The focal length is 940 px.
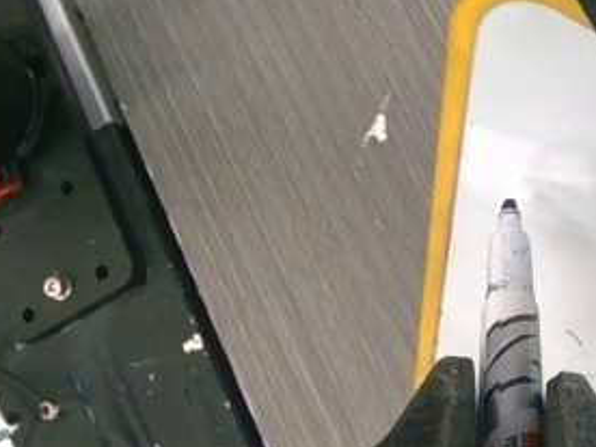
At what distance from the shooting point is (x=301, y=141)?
39.2 cm

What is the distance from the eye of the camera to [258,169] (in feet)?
1.313

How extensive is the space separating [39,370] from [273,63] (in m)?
0.166

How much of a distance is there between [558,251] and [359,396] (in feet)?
0.615

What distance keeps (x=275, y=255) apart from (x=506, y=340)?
25.2 cm

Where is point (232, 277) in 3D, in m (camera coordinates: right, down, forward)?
(-0.025, 0.023, 0.402)

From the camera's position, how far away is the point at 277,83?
400mm

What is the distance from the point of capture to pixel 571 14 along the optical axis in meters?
0.161

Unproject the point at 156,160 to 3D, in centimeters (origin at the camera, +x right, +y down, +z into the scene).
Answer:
(-5.7, -2.6, 42.3)

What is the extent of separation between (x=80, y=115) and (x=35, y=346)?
0.101 m

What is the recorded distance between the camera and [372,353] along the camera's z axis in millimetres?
369

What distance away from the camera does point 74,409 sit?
16.76 inches

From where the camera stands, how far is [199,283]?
1.338ft

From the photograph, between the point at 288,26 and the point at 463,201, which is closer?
the point at 463,201

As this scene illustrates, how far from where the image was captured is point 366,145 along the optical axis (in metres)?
0.379

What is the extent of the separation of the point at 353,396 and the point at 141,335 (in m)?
0.098

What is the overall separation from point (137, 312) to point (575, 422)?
0.322 metres

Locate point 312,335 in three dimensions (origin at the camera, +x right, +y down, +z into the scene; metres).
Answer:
(0.007, 0.045, 0.382)

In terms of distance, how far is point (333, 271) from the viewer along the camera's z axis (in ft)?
1.248
